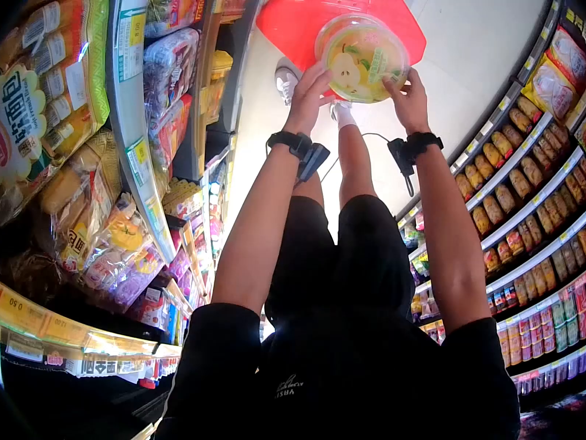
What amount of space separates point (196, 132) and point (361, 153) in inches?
21.89

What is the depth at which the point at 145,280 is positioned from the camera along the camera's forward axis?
45.9 cm

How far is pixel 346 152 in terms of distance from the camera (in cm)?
77.4

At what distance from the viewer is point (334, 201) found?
28.70 inches

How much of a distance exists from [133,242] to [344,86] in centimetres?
49.9

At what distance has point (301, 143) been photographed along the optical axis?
32.0 centimetres

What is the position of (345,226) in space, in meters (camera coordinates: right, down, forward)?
(0.144, 0.019, 0.604)

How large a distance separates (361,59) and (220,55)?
1.781ft

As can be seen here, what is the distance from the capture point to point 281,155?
1.010 ft

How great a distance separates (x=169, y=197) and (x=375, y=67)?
77.4 centimetres

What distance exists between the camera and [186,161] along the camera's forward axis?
0.68 metres

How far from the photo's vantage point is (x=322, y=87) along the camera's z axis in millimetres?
306

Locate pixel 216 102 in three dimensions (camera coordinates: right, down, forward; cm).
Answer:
(-30.9, -46.4, 77.2)

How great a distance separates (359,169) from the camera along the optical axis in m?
0.72

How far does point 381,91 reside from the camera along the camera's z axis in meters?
0.36

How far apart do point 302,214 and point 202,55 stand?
0.52 meters

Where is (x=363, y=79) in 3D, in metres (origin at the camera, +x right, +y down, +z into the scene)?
(0.132, -0.263, 0.351)

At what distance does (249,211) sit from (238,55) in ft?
2.27
